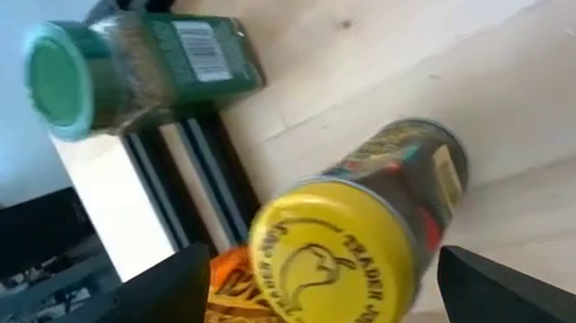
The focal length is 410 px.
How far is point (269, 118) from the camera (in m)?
0.230
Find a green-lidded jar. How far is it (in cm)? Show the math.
Location: (130, 66)
Edges: (134, 12), (151, 123)
Size in pixels = √((151 - 134)² + (123 - 12)²) = 112 px
Actual size ≈ 4.5 cm
Distance = focal length × actual size / size in pixels = 410 × 4.5 / 112 = 16.5 cm
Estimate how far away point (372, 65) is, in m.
0.190
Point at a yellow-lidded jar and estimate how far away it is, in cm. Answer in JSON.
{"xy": [339, 254], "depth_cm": 9.8}
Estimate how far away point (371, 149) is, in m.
0.141
